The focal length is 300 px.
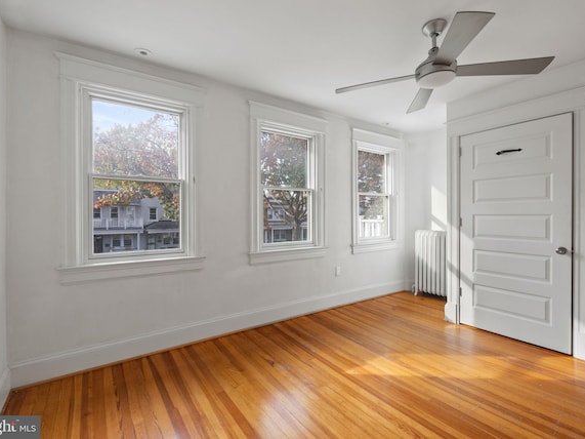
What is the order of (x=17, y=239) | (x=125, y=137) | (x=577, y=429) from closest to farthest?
(x=577, y=429), (x=17, y=239), (x=125, y=137)

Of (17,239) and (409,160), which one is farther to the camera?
(409,160)

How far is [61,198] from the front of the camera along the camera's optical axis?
7.92 ft

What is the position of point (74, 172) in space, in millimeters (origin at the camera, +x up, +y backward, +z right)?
(373, -2460, -1743)

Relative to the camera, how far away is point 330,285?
162 inches

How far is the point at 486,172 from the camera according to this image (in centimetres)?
325

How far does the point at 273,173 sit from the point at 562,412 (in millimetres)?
3170

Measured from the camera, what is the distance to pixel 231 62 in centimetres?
274

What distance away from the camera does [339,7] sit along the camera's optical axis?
201 cm

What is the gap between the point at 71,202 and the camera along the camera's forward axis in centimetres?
245

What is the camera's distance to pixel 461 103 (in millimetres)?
3471

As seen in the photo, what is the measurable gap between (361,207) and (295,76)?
7.43ft

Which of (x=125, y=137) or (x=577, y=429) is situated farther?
(x=125, y=137)

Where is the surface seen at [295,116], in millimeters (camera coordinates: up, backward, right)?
(1257, -3709, 40)

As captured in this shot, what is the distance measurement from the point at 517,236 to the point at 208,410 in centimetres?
318

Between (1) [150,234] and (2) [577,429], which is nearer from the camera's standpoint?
(2) [577,429]

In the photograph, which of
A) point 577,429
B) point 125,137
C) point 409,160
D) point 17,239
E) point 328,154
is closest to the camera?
point 577,429

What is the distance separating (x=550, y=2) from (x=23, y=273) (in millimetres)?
4067

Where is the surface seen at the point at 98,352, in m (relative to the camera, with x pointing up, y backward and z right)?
(-1.10, -2.55, -1.60)

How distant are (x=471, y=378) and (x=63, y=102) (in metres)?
3.83

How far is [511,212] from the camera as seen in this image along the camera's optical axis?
3059 millimetres

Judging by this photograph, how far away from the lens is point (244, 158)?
3341 mm

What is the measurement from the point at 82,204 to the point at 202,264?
44.9 inches
